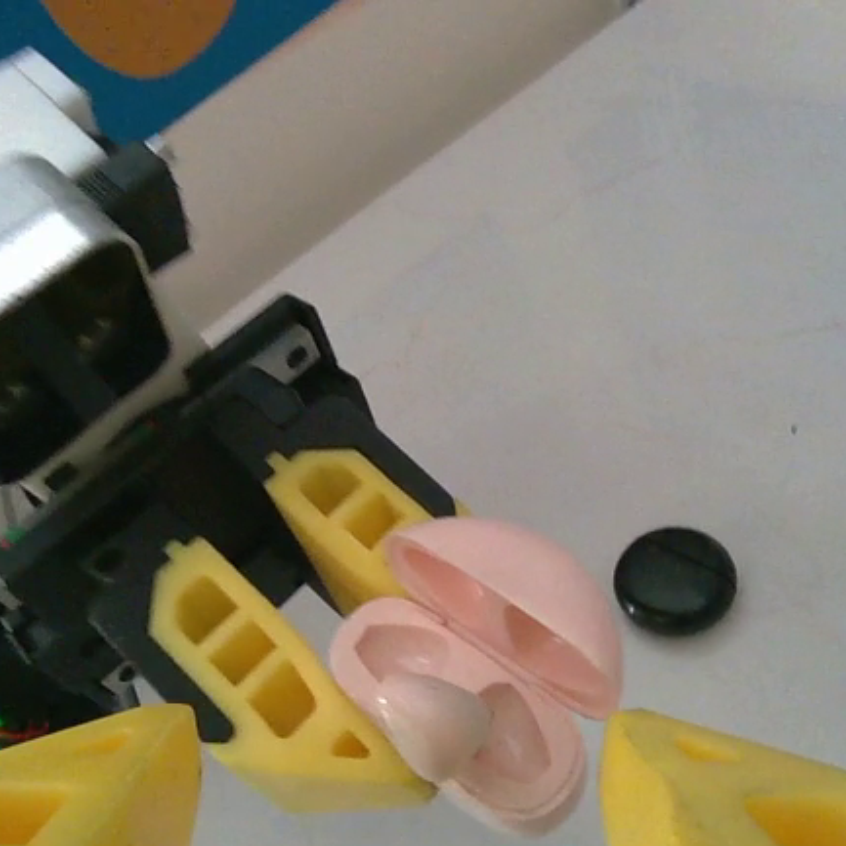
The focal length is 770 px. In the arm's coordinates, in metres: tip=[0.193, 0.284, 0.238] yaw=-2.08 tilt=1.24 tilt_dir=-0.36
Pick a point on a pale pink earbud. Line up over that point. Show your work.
Pale pink earbud: pixel (438, 721)
Going straight down, the gripper lands at: (488, 827)
Error right in the picture ≈ 0.000 m
Error up in the picture ≈ 0.009 m
Picture right, in the arm's axes = (cos(yaw), sin(yaw)) = (cos(-2.08), sin(-2.08)) = (-0.487, -0.873)
Picture up, in the arm's axes = (-sin(yaw), cos(yaw)) = (0.873, -0.487)
Move = error right * picture right + error up * picture up = 0.000 * (-0.487, -0.873) + 0.009 * (0.873, -0.487) = (0.008, -0.004) m
Goal = tip + move = (0.193, 0.284) + (0.008, -0.004) = (0.201, 0.280) m
Distance to move = sqrt(0.008^2 + (-0.004)^2) = 0.009 m
Lined up to begin with (within 0.02 m)? 0.009 < 0.02, so yes
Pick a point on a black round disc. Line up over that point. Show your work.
Black round disc: pixel (676, 575)
Going straight down, the gripper lands at: (488, 827)
Error right in the picture ≈ 0.038 m
Error up in the picture ≈ 0.144 m
Picture right, in the arm's axes = (cos(yaw), sin(yaw)) = (cos(-2.08), sin(-2.08)) = (-0.487, -0.873)
Picture up, in the arm's axes = (-sin(yaw), cos(yaw)) = (0.873, -0.487)
Move = error right * picture right + error up * picture up = 0.038 * (-0.487, -0.873) + 0.144 * (0.873, -0.487) = (0.107, -0.103) m
Goal = tip + move = (0.193, 0.284) + (0.107, -0.103) = (0.300, 0.181) m
Distance to move = sqrt(0.107^2 + (-0.103)^2) = 0.149 m
Lined up to begin with (within 0.02 m)? 0.149 >= 0.02, so no
